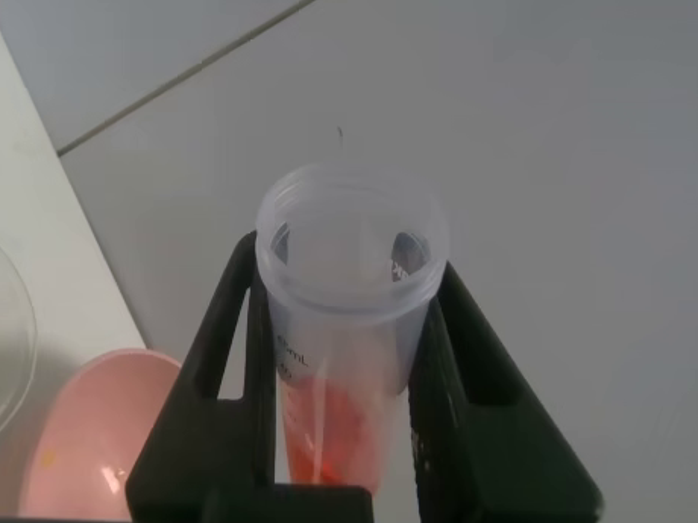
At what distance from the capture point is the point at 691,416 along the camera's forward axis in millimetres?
297

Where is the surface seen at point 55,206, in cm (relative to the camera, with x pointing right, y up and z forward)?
(-20.1, 3.8, 31.8)

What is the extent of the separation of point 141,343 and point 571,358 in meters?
0.285

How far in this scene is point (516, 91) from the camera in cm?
28.2

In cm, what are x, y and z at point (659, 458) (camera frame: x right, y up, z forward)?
(18.0, -11.5, 30.4)

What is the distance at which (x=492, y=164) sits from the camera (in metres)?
0.290

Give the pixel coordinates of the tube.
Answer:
(343, 332)

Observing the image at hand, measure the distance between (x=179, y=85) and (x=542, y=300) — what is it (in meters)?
0.262

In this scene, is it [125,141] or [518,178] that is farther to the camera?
[125,141]

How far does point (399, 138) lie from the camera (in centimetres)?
29.6

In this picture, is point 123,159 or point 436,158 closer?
point 436,158

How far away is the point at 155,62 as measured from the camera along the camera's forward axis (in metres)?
0.313

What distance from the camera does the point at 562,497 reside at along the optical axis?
0.210ft

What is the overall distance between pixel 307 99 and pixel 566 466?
0.270 metres

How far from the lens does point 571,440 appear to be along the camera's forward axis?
1.020ft

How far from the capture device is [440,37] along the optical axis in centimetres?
28.3

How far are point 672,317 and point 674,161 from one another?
0.085 m

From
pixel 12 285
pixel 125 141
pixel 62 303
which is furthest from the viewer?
pixel 125 141
